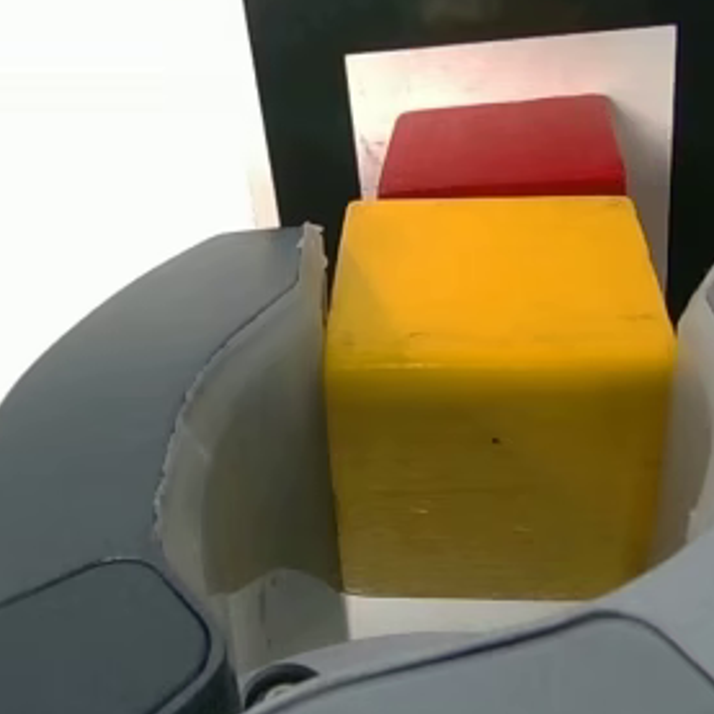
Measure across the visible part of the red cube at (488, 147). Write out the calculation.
Physical size ≈ 3.9 cm
Opposite edges: (386, 150), (616, 145)
Apparent size = √((616 - 386)² + (150 - 145)²) = 230 px
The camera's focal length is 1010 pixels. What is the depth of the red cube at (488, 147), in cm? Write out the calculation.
Distance = focal length × physical size / apparent size = 1010 × 3.9 / 230 = 17.1 cm
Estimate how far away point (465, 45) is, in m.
0.189
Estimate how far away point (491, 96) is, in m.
0.193
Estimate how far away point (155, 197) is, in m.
0.215
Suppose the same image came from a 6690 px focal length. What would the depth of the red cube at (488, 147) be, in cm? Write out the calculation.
Distance = focal length × physical size / apparent size = 6690 × 3.9 / 230 = 113.4 cm
